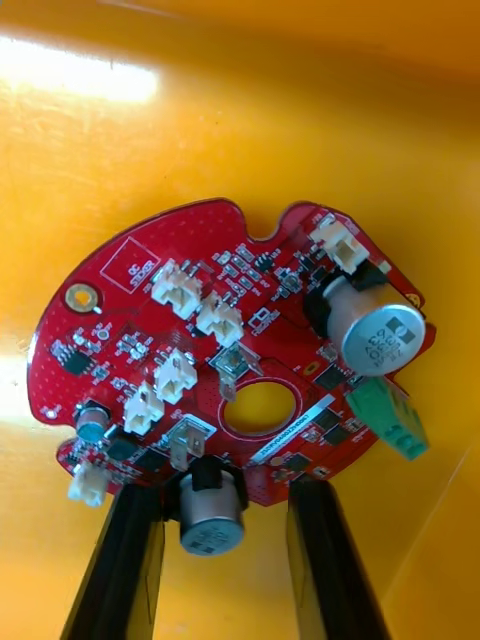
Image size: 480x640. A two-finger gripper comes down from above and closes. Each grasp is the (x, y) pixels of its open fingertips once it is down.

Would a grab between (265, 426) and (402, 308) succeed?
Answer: No

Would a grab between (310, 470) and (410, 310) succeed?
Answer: No

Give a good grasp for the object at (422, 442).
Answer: [[340, 444], [435, 365]]

